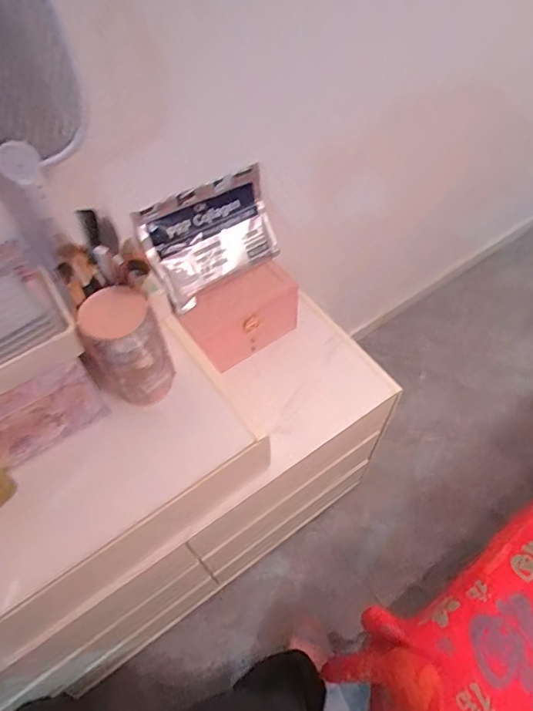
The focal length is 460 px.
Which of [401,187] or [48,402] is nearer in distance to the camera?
[48,402]

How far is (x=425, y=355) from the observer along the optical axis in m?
1.641

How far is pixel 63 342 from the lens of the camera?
1.988ft

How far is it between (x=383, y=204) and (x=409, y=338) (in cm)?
49.2

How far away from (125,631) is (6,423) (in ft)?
2.027

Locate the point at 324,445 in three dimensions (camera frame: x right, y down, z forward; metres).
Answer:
(0.108, 0.167, 0.854)

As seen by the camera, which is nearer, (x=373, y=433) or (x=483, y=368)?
(x=373, y=433)

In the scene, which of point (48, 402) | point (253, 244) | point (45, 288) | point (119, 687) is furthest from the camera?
point (119, 687)

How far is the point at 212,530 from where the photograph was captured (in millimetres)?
818

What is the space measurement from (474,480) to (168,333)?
3.743ft

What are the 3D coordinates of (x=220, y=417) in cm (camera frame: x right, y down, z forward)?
(-7.8, 10.5, 77.8)

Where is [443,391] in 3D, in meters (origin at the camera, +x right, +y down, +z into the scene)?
(0.612, 0.124, 1.586)

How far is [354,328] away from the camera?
1.686 metres

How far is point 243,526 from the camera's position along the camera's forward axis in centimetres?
92.8

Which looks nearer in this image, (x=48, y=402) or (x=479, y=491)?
(x=48, y=402)

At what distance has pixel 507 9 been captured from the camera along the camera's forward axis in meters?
1.340

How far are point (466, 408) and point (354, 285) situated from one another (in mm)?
569

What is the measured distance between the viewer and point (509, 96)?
1.559 metres

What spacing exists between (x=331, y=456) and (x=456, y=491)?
2.279 feet

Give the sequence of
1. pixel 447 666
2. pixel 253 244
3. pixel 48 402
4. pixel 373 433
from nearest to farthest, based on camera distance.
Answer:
pixel 48 402
pixel 447 666
pixel 253 244
pixel 373 433

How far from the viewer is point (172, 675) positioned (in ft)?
3.847

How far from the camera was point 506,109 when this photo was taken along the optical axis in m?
1.591

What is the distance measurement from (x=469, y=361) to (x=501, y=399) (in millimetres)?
167
